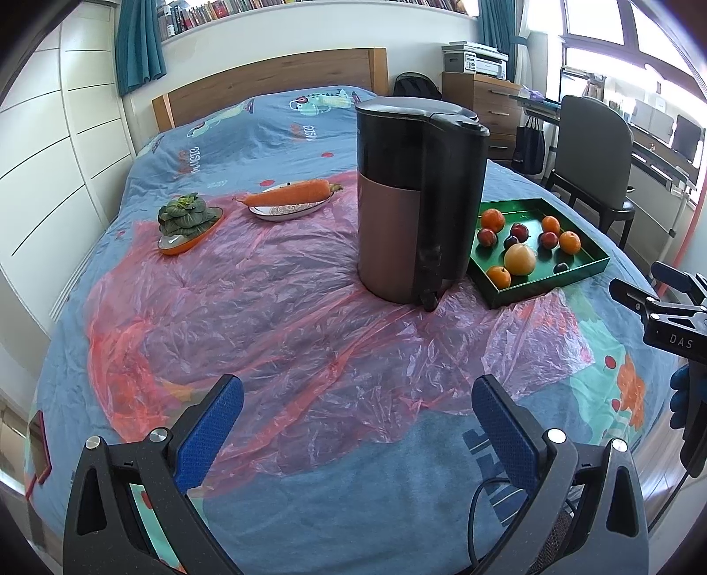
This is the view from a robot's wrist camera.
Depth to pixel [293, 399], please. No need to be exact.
Roughly 10 in from the viewpoint.
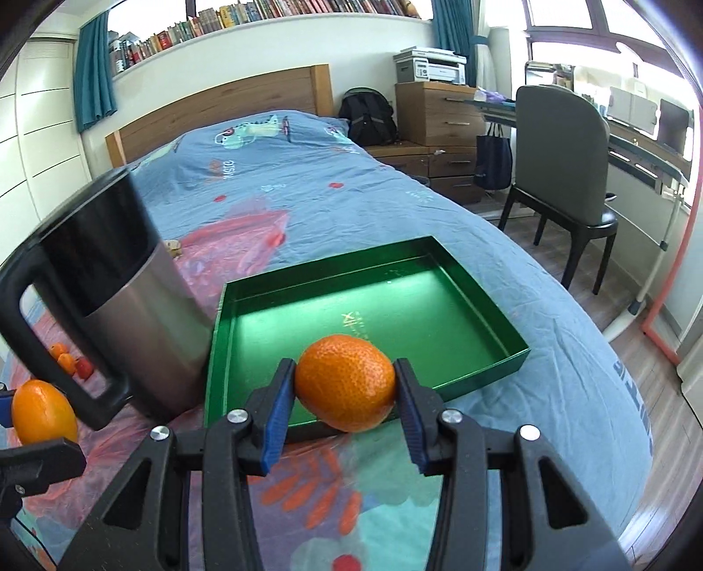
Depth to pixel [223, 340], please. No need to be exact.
Roughly 11 in from the viewpoint.
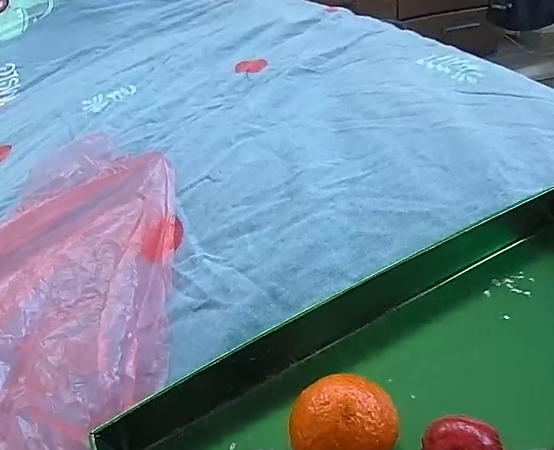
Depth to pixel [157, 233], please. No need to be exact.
Roughly 13 in from the viewpoint.
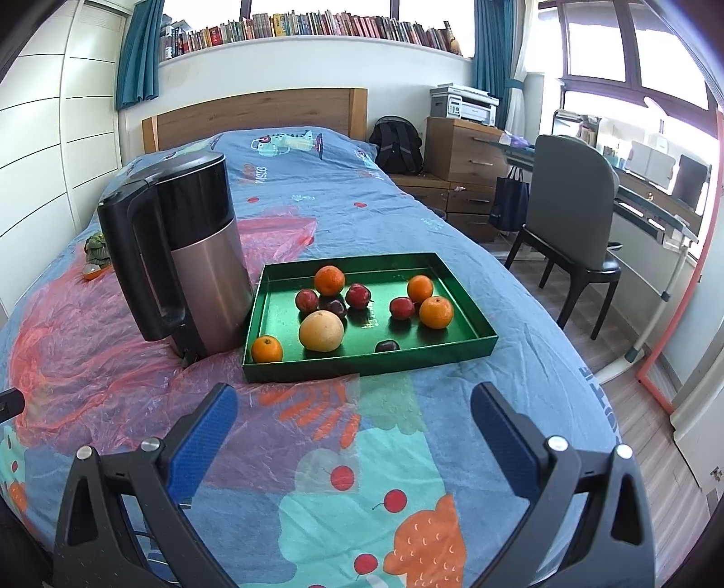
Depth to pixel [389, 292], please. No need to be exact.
Roughly 17 in from the viewpoint.
